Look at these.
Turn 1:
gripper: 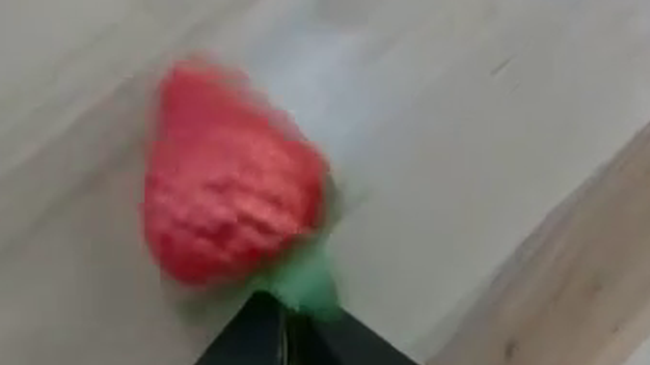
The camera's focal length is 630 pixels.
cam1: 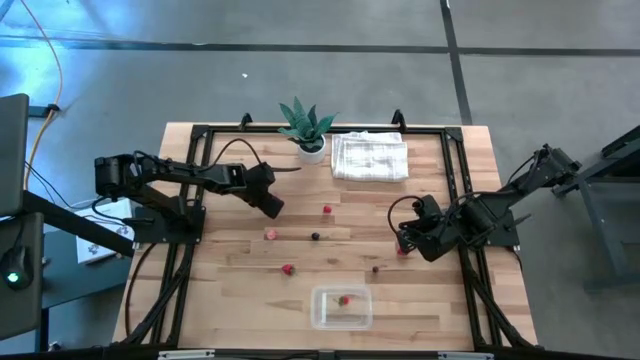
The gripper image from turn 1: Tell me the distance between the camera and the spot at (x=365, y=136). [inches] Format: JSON {"result_in": 5.2}
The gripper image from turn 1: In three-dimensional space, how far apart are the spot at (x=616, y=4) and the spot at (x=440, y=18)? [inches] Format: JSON {"result_in": 1.9}
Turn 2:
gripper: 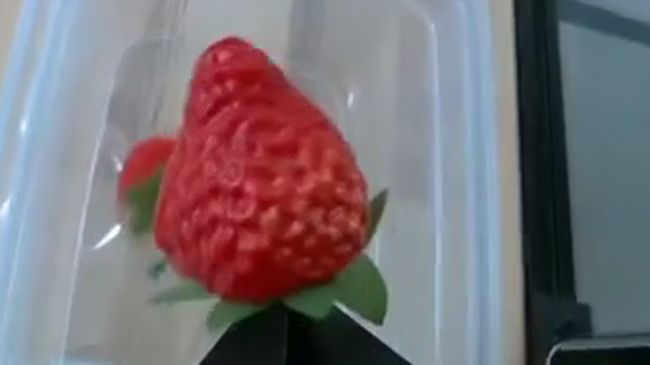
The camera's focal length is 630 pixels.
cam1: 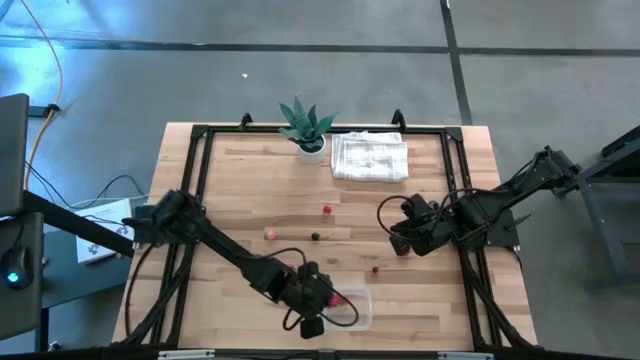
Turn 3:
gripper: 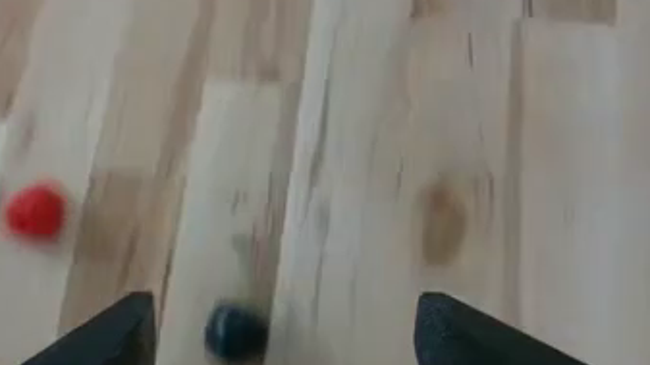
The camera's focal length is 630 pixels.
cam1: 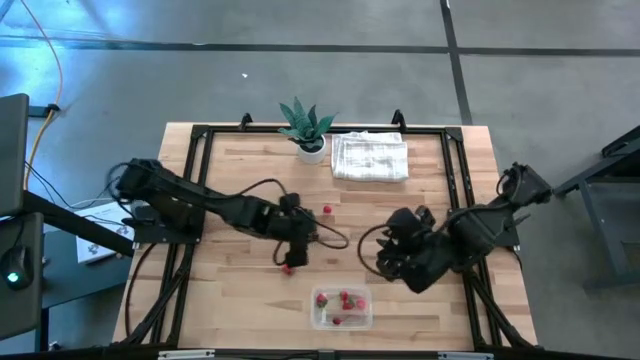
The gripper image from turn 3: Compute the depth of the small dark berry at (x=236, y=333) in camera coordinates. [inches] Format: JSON {"result_in": 9.1}
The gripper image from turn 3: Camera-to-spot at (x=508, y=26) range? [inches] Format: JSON {"result_in": 11.6}
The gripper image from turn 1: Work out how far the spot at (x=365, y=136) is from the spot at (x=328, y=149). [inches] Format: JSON {"result_in": 0.3}
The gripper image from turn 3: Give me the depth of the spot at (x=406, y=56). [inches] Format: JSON {"result_in": 11.4}
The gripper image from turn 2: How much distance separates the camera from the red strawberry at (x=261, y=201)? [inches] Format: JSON {"result_in": 3.3}
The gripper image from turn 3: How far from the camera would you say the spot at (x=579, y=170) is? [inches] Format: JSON {"result_in": 10.8}
